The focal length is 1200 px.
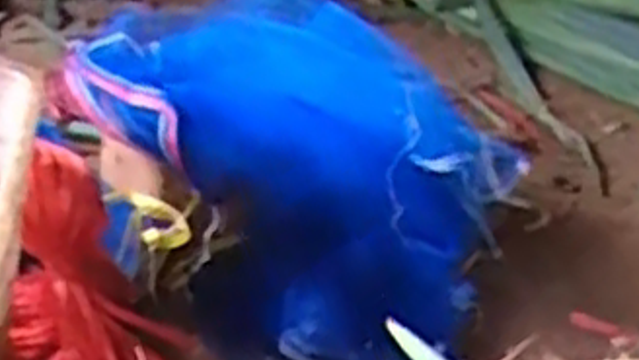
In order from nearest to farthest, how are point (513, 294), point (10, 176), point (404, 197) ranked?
point (10, 176)
point (404, 197)
point (513, 294)

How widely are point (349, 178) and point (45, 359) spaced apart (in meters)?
0.33

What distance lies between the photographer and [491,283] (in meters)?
1.44

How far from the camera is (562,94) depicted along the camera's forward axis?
169.3cm

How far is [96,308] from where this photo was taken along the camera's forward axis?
104.3cm

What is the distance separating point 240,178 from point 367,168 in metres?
0.12

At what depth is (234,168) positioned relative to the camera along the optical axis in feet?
3.74

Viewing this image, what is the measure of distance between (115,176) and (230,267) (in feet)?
0.72

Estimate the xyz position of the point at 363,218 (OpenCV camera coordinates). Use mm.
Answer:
(40, 36, 1111)

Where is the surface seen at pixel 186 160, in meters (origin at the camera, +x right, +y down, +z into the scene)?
(-0.125, -0.018, 1.120)

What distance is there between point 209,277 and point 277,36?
0.883 ft

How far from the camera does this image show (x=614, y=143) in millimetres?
1676

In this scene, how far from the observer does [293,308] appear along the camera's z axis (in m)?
1.13

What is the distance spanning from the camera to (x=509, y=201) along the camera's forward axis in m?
1.45

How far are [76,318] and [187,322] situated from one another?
0.18 metres

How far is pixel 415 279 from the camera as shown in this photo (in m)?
1.17

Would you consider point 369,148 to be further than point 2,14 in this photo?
No

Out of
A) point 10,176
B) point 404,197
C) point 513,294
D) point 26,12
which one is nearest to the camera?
point 10,176

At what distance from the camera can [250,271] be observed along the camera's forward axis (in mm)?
1175

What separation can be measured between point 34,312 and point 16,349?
0.04 metres

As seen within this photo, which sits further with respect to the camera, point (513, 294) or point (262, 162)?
point (513, 294)

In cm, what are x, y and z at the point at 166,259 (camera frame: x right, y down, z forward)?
(-15.0, 7.8, 116.9)

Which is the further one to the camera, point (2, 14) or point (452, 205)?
point (2, 14)
